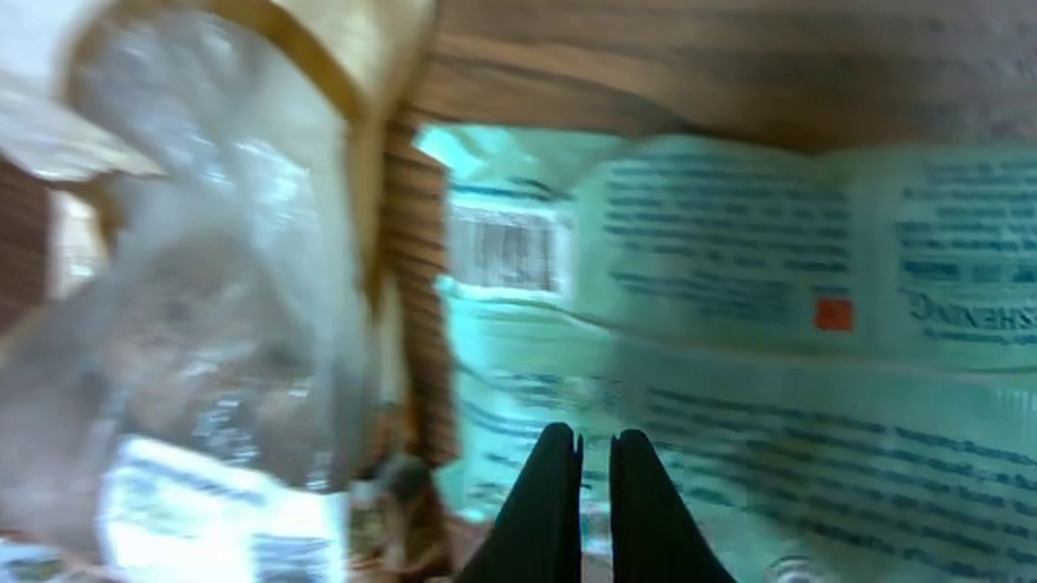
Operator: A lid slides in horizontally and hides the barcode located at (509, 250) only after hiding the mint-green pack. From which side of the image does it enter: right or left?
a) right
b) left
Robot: a) right
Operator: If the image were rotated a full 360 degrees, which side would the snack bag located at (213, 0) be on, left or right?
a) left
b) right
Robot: a) left
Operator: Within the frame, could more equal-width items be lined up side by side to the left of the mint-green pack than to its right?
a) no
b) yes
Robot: b) yes
